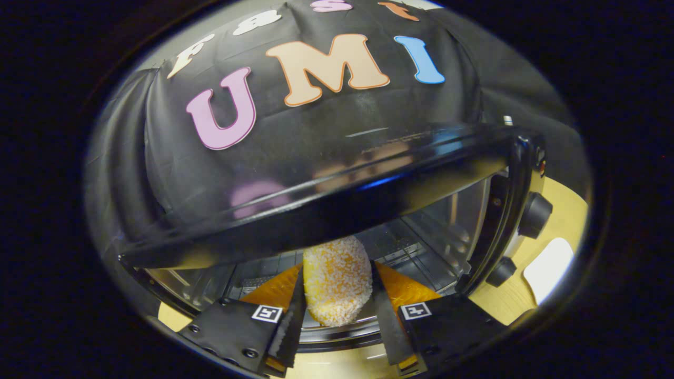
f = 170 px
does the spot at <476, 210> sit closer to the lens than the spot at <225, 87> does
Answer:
yep
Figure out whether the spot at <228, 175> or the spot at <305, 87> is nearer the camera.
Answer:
Should be the spot at <305, 87>.
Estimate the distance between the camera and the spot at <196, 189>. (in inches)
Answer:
I'd say 19.9 inches.
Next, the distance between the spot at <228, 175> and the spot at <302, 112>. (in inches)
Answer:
Straight line: 13.9 inches.
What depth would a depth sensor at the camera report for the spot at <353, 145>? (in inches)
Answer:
Depth: 20.7 inches.
